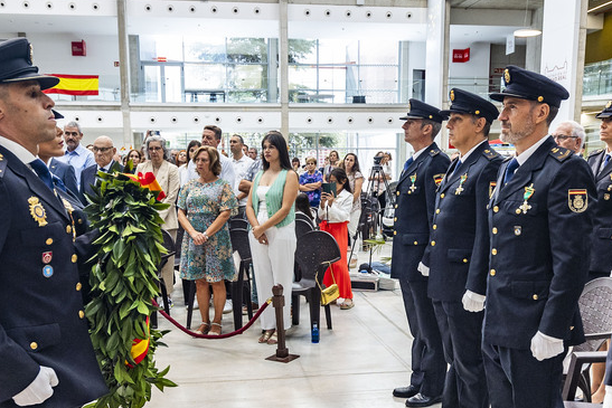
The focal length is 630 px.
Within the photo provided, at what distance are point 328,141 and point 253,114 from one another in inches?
178

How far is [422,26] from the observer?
20995 mm

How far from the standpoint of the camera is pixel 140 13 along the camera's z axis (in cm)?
1970

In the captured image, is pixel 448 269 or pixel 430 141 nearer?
pixel 448 269

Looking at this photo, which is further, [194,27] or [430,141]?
[194,27]

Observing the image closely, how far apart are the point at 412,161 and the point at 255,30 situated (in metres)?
16.9

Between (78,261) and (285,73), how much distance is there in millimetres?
18804

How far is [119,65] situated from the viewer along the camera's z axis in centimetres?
2091

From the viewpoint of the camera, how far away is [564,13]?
11308mm

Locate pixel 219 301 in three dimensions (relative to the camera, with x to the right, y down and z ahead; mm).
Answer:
(-889, 1013, 6411)

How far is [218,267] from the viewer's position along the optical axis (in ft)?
20.8

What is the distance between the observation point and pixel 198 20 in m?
20.5

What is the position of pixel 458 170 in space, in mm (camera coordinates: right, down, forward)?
(874, -179, 3727)

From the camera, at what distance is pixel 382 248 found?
13.2 m

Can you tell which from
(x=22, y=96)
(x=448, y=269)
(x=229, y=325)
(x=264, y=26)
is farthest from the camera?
(x=264, y=26)

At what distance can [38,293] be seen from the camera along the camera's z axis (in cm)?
189

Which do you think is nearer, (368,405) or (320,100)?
(368,405)

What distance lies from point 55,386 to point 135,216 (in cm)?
67

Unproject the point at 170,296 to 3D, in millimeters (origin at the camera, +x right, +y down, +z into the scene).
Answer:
(-1851, 1284, 8508)

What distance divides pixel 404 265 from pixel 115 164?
2347 millimetres

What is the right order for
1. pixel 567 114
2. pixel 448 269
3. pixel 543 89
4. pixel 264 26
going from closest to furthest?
pixel 543 89
pixel 448 269
pixel 567 114
pixel 264 26

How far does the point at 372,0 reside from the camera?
67.2 ft

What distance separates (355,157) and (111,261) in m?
10.1
